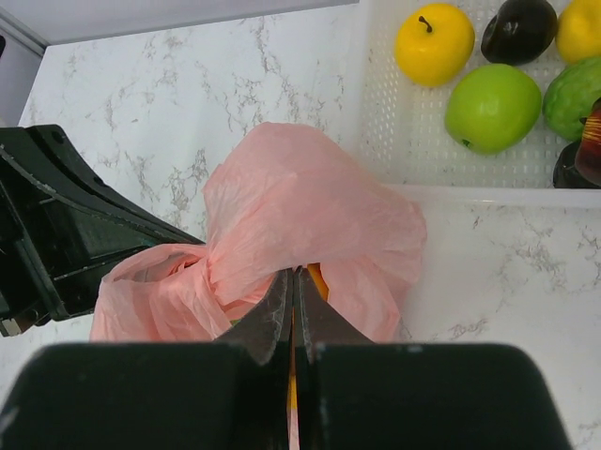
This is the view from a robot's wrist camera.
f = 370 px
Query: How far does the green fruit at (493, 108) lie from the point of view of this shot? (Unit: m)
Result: 0.32 m
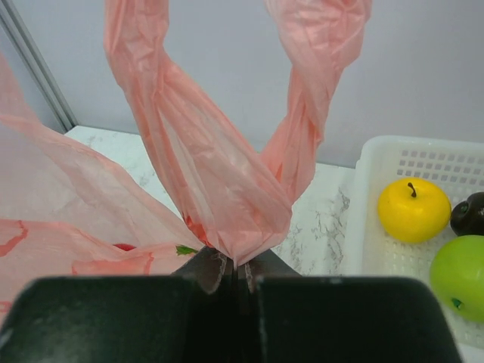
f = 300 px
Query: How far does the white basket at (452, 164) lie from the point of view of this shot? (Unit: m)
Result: 0.37 m
